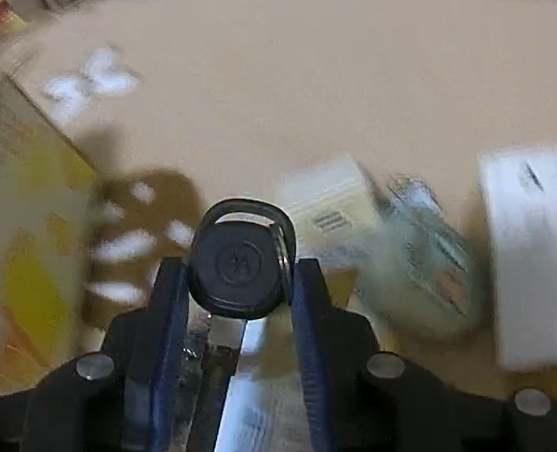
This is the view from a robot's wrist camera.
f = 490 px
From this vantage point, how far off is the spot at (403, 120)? 277mm
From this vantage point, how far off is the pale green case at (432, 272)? 193mm
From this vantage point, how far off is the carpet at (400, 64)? 298mm
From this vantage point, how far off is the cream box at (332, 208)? 222mm
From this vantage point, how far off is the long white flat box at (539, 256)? 200mm
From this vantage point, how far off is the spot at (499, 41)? 283mm
